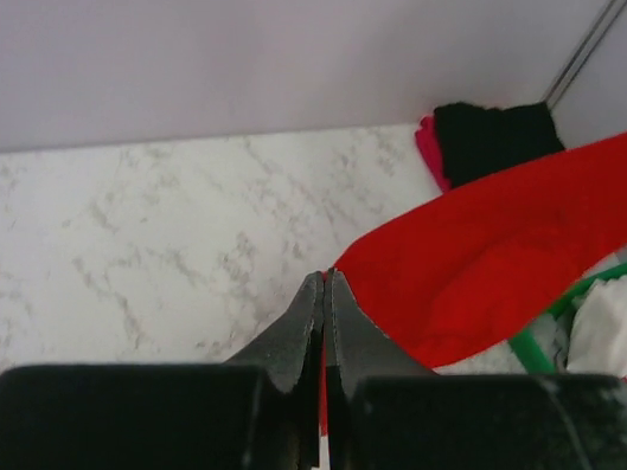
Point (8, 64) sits 0.65 m from the camera.
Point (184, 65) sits 0.73 m from the camera.
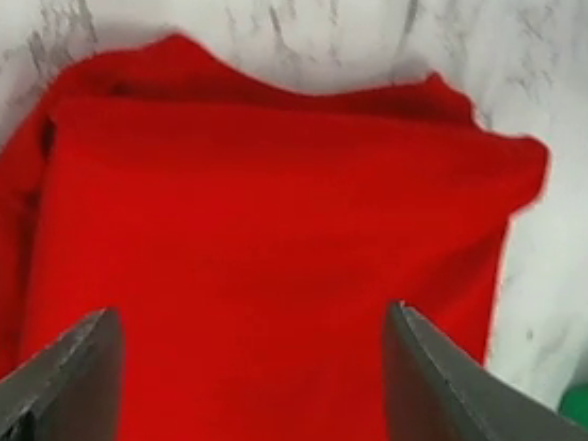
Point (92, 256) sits 0.25 m from the camera.
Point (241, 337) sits 0.31 m from the camera.
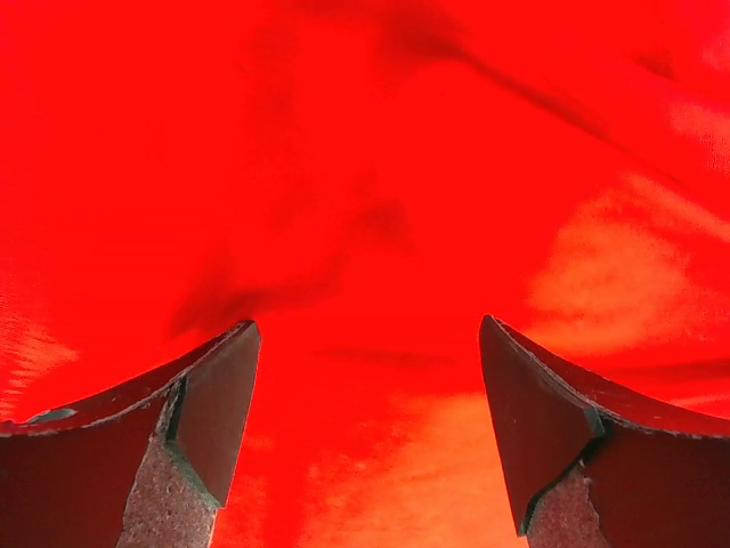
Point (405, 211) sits 0.14 m from the camera.
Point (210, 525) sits 0.11 m from the camera.
